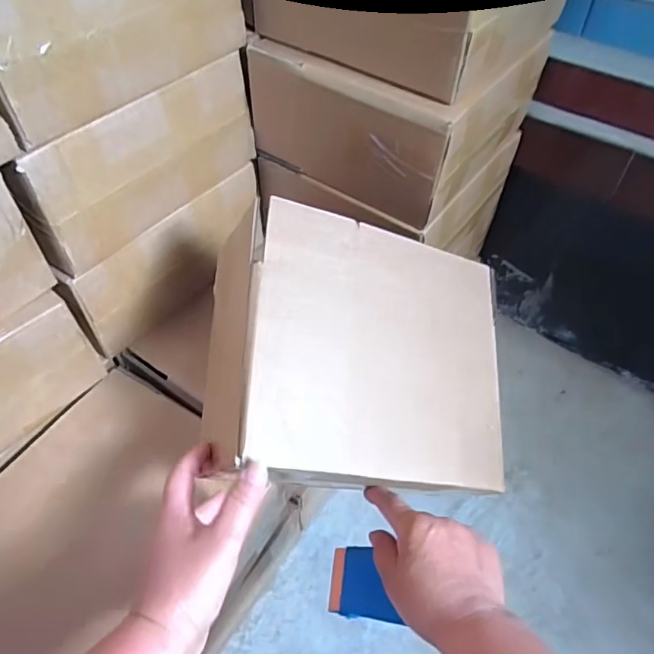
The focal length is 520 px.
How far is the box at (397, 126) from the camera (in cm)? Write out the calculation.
Edge pixels: (248, 67), (544, 65)
Physical span ≈ 34.8 cm
Span in pixels = √((544 − 248)² + (67 − 65)²) = 296 px
Distance from the camera = focal length × physical span / span in pixels = 520 × 34.8 / 296 = 61.1 cm
